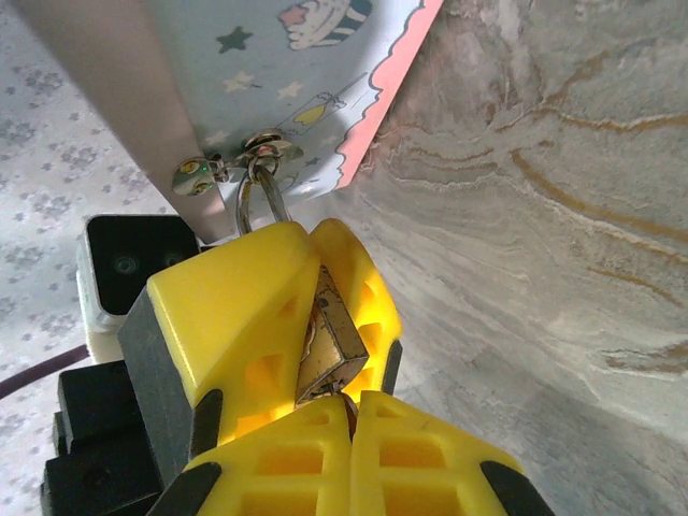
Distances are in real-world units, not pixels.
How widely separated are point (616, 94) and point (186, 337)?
0.088 meters

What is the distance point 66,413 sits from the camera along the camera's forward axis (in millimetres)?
122

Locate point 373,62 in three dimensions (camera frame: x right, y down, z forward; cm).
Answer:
(0.7, -5.0, 10.6)

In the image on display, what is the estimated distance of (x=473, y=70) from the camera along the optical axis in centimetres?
9.5

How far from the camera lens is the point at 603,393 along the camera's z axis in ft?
0.315

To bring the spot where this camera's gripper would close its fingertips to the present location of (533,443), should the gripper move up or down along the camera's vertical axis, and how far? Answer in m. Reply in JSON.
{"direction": "down", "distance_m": 0.025}

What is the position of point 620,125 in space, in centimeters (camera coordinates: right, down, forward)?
(4.5, -2.2, 6.8)

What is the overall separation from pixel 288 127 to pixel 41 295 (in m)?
0.704

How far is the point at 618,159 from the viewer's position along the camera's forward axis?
7.1 centimetres

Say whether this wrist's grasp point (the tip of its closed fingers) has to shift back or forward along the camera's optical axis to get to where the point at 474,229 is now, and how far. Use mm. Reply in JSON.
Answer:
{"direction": "forward", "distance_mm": 27}

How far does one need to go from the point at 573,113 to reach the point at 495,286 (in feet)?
0.188

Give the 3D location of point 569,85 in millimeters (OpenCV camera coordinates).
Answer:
(40, -31, 74)

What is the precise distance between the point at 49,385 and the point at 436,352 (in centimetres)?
67.6

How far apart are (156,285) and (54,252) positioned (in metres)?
0.690

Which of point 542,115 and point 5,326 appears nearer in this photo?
point 542,115

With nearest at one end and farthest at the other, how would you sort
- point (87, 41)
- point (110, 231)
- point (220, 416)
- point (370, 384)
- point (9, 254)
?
point (87, 41) → point (220, 416) → point (370, 384) → point (110, 231) → point (9, 254)

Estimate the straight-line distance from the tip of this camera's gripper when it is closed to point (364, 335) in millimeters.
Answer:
26

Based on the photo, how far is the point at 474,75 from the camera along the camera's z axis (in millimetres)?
95

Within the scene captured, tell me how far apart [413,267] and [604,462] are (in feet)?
0.298

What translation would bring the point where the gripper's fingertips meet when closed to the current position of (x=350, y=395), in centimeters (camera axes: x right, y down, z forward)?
(0.0, 0.1, 1.9)

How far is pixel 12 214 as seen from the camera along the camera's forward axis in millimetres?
626

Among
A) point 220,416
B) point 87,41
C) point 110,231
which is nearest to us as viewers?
point 87,41

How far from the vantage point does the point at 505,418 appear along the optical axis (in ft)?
0.484

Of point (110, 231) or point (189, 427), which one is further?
point (110, 231)

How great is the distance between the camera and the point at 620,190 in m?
0.072

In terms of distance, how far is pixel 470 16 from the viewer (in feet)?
0.293

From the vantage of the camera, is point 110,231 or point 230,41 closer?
point 230,41
